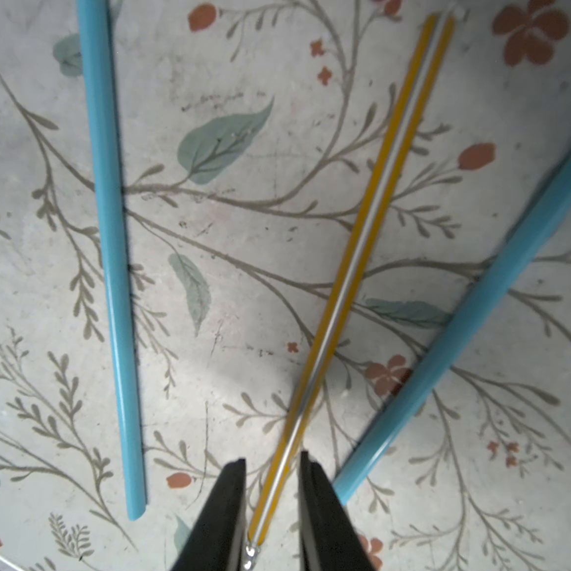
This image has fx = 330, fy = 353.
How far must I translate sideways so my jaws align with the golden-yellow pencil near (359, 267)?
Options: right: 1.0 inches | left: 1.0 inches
right: 1.0 inches
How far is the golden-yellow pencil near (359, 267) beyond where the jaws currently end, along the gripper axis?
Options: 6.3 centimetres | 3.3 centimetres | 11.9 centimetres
3.3 centimetres
